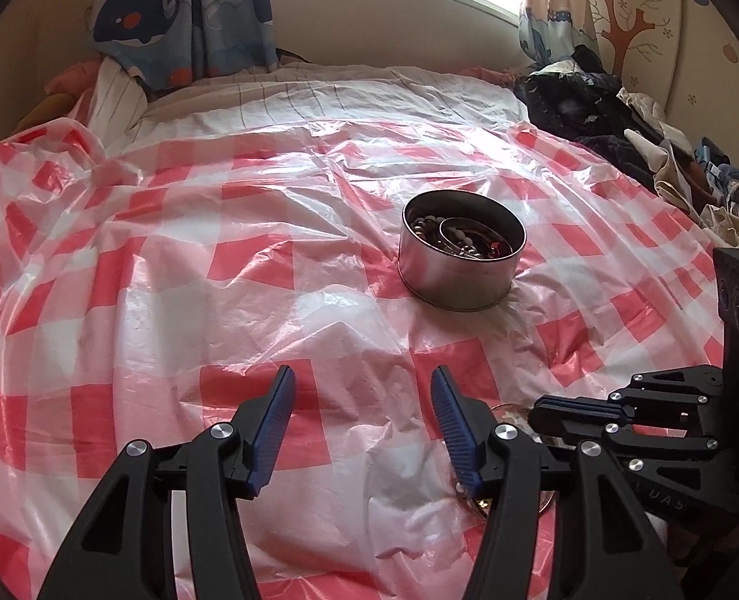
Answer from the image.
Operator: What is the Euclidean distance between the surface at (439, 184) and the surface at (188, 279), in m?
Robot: Approx. 0.280 metres.
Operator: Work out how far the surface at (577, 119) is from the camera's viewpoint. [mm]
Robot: Approx. 567 millimetres.
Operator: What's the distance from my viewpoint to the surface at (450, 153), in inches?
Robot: Approx. 16.1 inches.
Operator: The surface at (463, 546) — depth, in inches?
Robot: Approx. 4.2 inches.
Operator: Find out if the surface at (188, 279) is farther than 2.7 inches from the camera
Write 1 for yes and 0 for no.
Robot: 1
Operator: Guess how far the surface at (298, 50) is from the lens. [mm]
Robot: Approx. 722 millimetres.
